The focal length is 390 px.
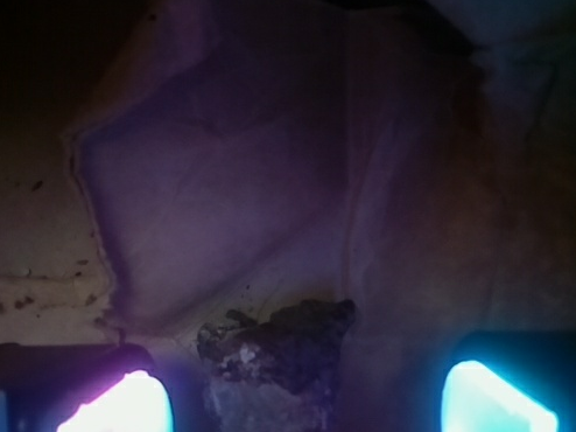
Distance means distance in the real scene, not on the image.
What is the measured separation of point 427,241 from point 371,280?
0.017 m

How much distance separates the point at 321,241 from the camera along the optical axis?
90 mm

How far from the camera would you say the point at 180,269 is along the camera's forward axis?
8.1 centimetres

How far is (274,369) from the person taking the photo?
0.067m

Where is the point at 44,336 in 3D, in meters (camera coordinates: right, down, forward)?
(-0.054, 0.026, 0.082)

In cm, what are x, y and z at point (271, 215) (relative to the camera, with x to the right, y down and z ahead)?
(-0.4, 0.0, 8.6)

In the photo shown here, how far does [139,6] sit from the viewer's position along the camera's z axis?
0.085 metres

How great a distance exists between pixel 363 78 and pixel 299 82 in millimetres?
15

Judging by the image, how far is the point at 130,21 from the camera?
0.085 m

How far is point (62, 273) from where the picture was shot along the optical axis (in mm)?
83

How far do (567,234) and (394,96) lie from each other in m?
0.056

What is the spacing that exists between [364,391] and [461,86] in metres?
0.077

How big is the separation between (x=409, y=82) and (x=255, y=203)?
0.149 ft

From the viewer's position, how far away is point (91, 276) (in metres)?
0.085

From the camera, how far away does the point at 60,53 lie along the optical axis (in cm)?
8.2

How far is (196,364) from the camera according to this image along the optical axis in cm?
8.7

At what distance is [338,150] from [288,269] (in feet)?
0.098

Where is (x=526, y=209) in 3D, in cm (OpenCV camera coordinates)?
(5.9, -0.2, 9.3)
